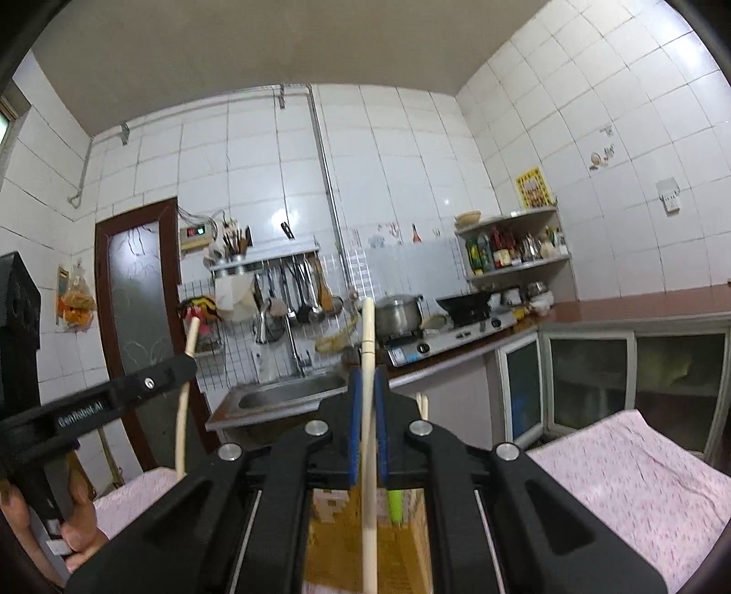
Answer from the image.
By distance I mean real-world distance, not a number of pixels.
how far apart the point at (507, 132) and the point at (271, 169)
5.6 feet or so.
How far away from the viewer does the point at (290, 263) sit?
Roughly 4.6 feet.
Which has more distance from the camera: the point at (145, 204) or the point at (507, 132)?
The point at (507, 132) is further.
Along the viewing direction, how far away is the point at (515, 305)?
5.0 feet from the camera.
